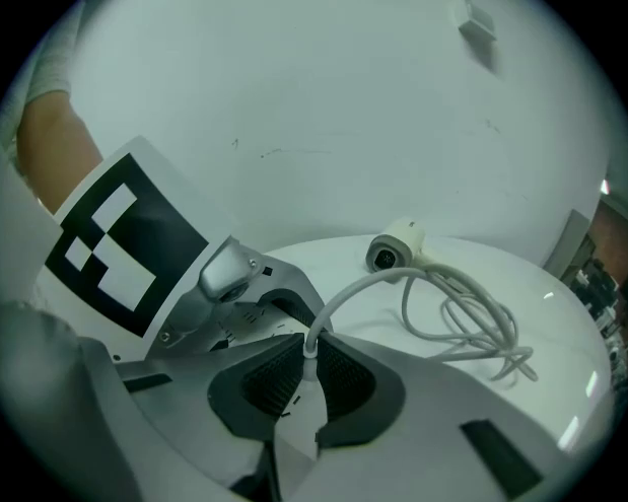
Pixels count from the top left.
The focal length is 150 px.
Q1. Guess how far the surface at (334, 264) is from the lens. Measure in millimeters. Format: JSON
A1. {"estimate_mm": 279}

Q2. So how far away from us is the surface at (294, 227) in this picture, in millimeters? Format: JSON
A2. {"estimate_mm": 371}

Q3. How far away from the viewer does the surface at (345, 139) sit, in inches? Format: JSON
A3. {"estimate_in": 9.9}

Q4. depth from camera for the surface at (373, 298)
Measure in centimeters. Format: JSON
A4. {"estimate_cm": 21.4}

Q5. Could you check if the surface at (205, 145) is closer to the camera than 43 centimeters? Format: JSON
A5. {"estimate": true}

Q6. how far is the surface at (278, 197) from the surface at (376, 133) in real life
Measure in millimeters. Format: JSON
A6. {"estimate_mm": 242}

